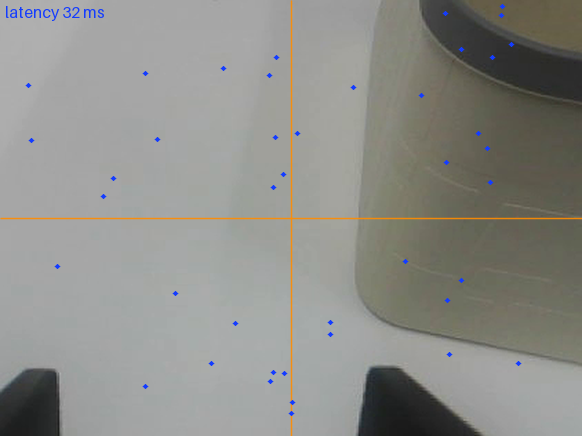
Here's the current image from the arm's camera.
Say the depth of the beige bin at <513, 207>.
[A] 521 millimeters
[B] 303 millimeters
B
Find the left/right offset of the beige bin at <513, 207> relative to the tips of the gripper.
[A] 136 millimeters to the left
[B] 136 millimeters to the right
B
